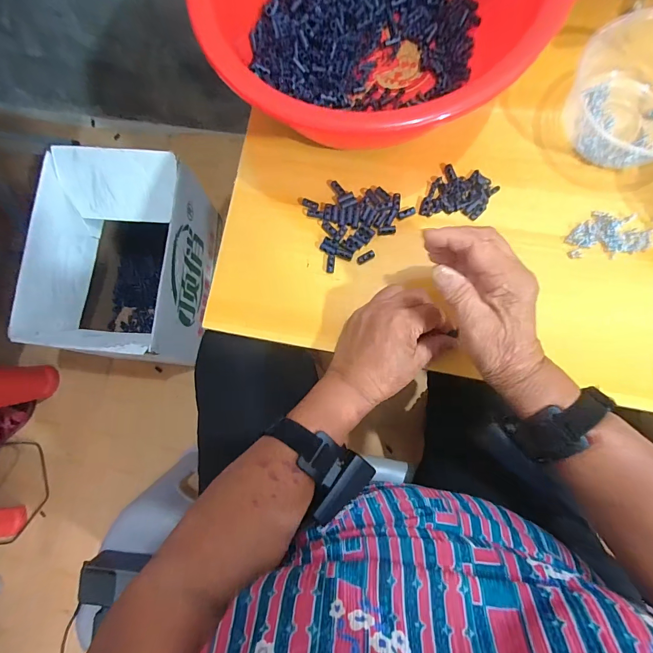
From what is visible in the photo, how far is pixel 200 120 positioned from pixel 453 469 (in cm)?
101.5

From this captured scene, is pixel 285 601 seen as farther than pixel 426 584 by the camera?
No

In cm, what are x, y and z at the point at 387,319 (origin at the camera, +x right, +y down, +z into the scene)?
(5.4, -0.5, 32.3)

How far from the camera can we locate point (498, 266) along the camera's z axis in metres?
0.275

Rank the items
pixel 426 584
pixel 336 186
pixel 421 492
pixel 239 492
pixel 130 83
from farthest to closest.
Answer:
pixel 130 83 → pixel 336 186 → pixel 421 492 → pixel 239 492 → pixel 426 584

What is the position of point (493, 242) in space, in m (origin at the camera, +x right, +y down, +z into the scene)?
(0.130, -0.065, 0.290)

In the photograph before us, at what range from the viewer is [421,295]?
35.1cm

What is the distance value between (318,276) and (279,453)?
19.3cm

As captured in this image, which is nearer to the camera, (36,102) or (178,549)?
(178,549)

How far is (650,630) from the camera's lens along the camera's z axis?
19.0 cm

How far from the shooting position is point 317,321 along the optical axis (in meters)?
0.387

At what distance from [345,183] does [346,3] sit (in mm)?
193

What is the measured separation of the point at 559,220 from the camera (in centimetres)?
39.2

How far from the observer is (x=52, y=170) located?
69.7 centimetres

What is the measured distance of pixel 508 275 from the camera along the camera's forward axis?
10.76 inches

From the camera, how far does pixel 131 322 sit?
0.914m

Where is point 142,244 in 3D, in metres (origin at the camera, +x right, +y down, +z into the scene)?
(-0.466, -0.205, 0.893)

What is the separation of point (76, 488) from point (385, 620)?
100.3 cm

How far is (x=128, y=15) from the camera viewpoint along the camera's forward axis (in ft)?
2.303

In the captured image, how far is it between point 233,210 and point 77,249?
0.565 m

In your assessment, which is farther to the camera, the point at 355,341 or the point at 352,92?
the point at 352,92

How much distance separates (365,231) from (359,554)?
0.995 ft

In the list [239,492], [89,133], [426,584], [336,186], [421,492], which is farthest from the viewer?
[89,133]
